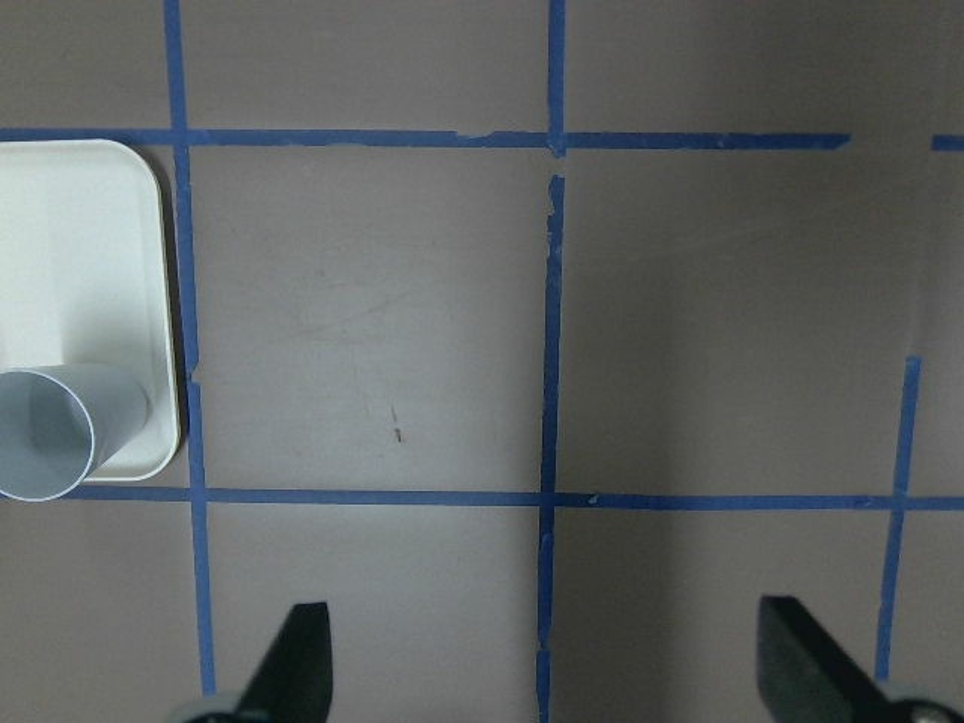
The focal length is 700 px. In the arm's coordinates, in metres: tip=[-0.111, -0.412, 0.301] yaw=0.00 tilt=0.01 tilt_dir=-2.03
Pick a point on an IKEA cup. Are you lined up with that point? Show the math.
IKEA cup: pixel (68, 414)
Where the gripper would land: (510, 393)
Offset right in the picture ≈ -0.291 m
Offset up in the picture ≈ -0.006 m
Picture right, in the arm's axes = (cos(yaw), sin(yaw)) = (cos(0.00), sin(0.00)) = (1.000, 0.000)
Picture up, in the arm's axes = (-sin(yaw), cos(yaw)) = (0.000, 1.000)
Move = offset right × picture right + offset up × picture up = -0.291 × (1.000, 0.000) + (-0.006) × (0.000, 1.000) = (-0.291, -0.006) m
Target = tip + move = (-0.111, -0.412) + (-0.291, -0.006) = (-0.402, -0.418) m
Distance to move = √((-0.291)² + (-0.006)²) = 0.291 m
Lined up (within 0.02 m)? 0.291 ≥ 0.02, so no
